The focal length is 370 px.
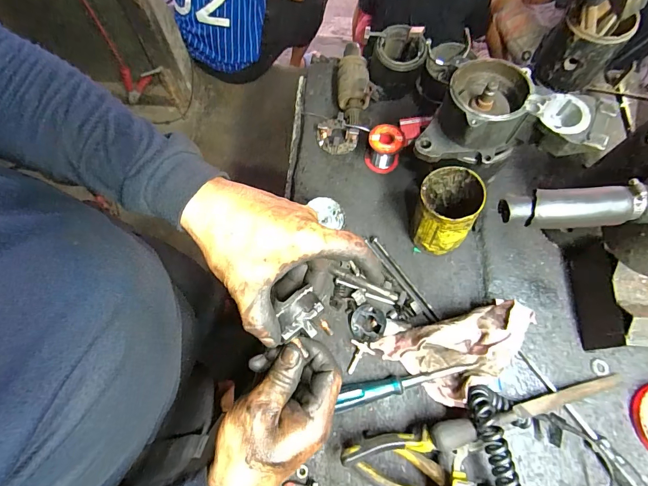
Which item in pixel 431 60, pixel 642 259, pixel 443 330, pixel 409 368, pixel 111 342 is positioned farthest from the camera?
pixel 431 60

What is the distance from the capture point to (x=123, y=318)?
272mm

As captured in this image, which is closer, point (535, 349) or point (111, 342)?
point (111, 342)

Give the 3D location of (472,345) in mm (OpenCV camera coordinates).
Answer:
(164, 114, 413)

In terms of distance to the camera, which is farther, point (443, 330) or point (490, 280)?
point (490, 280)

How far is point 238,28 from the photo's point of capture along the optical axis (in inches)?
50.05

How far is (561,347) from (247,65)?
1.378 m

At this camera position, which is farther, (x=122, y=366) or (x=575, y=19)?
(x=575, y=19)

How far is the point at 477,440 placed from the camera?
399 millimetres

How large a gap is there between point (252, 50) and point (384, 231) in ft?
3.688

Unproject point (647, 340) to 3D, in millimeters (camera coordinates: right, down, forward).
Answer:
(342, 103, 399)

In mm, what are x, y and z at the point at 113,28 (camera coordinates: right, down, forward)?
(-653, -662, 1099)

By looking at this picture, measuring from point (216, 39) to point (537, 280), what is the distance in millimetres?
1316

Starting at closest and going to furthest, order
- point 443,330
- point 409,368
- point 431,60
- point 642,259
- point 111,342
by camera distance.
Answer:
point 111,342 < point 642,259 < point 443,330 < point 409,368 < point 431,60

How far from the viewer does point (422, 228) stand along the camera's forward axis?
47.3cm

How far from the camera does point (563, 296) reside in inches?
19.31

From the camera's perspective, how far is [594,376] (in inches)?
17.76

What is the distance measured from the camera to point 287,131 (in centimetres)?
158.7

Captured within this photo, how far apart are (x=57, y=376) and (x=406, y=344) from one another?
339mm

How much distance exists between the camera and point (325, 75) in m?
0.625

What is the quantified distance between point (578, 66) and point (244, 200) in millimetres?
463

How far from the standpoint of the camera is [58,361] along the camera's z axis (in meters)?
0.226

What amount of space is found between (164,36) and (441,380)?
4.211ft
